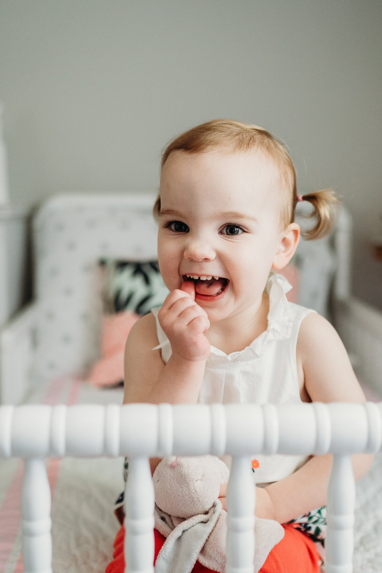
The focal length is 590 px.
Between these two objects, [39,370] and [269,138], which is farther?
[39,370]

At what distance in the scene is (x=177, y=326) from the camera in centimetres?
59

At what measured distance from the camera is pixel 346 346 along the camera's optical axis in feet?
5.76

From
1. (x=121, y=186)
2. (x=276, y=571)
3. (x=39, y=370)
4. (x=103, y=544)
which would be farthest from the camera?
(x=121, y=186)

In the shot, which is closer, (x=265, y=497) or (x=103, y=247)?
(x=265, y=497)

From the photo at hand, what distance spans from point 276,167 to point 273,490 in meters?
0.40

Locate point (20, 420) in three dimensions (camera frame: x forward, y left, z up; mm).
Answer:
(446, 128, -101)

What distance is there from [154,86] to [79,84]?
0.81 feet

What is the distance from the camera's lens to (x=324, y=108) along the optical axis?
1.96m

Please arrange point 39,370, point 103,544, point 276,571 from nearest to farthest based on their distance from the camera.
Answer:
point 276,571
point 103,544
point 39,370

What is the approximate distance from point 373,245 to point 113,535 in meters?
1.37

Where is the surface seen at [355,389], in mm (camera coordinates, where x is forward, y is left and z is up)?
(747, -212, -132)

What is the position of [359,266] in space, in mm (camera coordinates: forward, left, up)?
(2061, -595, 72)

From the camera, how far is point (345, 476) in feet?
1.51

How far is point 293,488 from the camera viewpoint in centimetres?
73

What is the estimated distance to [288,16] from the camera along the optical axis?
1.92 m

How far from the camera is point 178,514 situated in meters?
0.67

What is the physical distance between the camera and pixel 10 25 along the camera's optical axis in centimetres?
188

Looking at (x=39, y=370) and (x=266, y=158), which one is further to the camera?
(x=39, y=370)

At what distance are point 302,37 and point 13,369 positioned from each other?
139cm

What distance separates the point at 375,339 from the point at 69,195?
103cm

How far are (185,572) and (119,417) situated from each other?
0.91 feet

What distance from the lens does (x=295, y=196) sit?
2.59 ft
